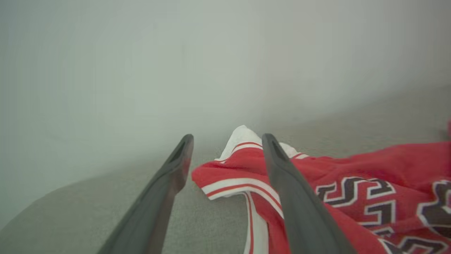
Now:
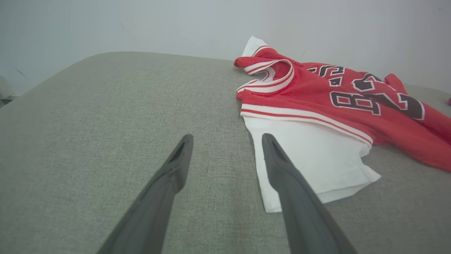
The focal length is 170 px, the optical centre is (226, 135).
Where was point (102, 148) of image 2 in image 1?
out of view
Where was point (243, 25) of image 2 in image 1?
[218, 80]
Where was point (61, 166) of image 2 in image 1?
out of view
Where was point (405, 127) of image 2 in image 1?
out of view
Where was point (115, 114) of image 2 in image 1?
out of view
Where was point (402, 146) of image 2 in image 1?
out of view
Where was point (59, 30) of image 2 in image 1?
out of view
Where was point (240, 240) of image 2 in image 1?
out of view
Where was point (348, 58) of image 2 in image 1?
[370, 74]
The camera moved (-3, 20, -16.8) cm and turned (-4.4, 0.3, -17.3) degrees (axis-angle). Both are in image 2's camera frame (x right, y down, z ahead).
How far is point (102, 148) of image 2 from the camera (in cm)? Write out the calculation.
In image 1: out of view, so can't triangulate
Depth by eye ≈ 17.4 cm
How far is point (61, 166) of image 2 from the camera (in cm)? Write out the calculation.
In image 1: out of view, so can't triangulate
Depth by eye ≈ 15.7 cm
